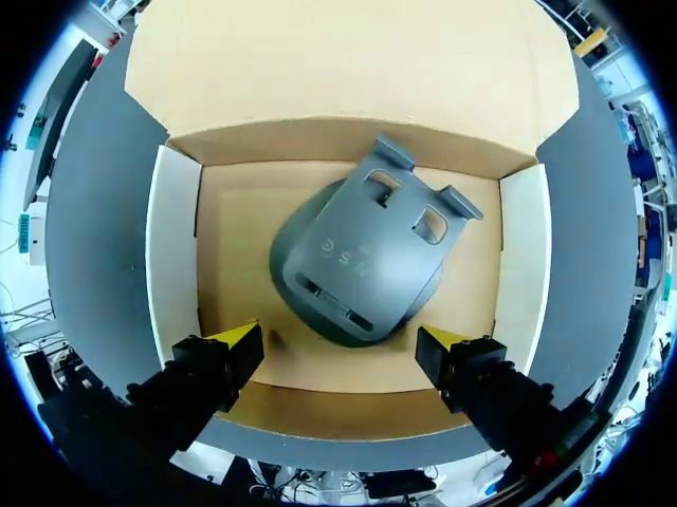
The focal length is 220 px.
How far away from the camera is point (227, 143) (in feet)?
0.295

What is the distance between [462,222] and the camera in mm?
90

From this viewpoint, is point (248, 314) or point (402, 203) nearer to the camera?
point (402, 203)

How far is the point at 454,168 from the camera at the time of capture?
0.105 metres

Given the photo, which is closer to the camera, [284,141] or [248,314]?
[284,141]

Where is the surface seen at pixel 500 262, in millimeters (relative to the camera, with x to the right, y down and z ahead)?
(95, 9, 108)

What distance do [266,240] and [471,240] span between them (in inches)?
4.35

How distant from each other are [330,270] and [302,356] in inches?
2.23

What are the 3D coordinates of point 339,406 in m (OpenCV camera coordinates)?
(-0.001, 0.091, 0.105)

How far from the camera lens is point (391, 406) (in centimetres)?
10.3

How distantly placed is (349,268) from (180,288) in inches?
3.92

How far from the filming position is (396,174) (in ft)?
0.298

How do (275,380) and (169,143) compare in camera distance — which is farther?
(275,380)

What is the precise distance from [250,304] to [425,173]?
0.388 feet

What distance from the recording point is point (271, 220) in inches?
4.36

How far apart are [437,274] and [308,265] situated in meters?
0.065

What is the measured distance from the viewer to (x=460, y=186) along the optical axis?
0.357 ft

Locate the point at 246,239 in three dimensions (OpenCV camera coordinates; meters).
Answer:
(-0.049, -0.005, 0.111)

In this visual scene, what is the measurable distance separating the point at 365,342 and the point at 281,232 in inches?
2.80

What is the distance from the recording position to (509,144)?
6.9 cm

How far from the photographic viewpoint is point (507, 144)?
6.9 cm
